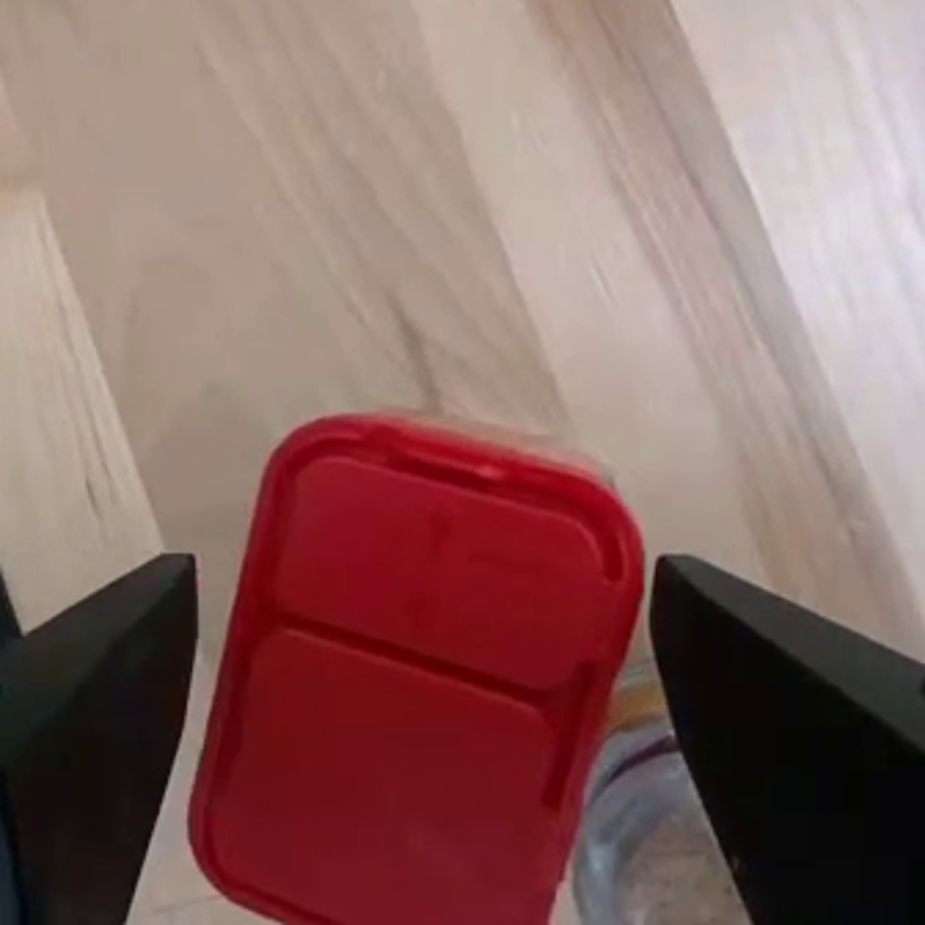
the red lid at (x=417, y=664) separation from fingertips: 0.010 m
